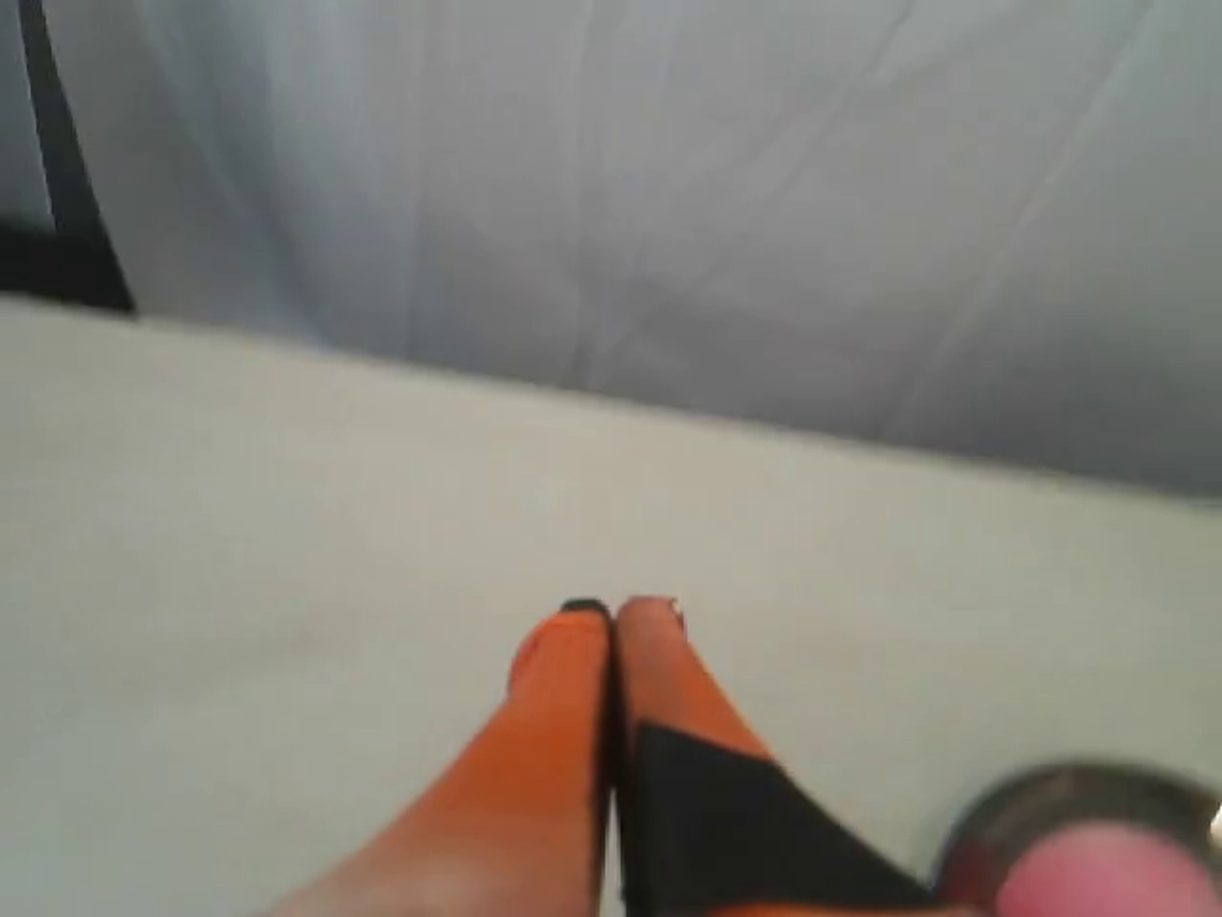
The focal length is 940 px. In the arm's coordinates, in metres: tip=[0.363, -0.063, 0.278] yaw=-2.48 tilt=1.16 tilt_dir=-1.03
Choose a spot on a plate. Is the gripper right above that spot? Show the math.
Plate: pixel (1041, 805)
Where the gripper would land: below the image
Gap right in the image ≈ 0.290 m
Gap up in the image ≈ 0.129 m
Image right, in the arm's axes = (cos(yaw), sin(yaw)) = (cos(-2.48), sin(-2.48)) = (-0.789, -0.614)
Image up, in the arm's axes = (-sin(yaw), cos(yaw)) = (0.614, -0.789)
Move = gap right · image right + gap up · image up = 0.290 · (-0.789, -0.614) + 0.129 · (0.614, -0.789) = (-0.150, -0.280) m
Goal = tip + move = (0.363, -0.063) + (-0.150, -0.280) = (0.213, -0.343) m
Distance to move = √((-0.150)² + (-0.280)²) = 0.318 m
Lined up (within 0.02 m)? 0.318 ≥ 0.02, so no
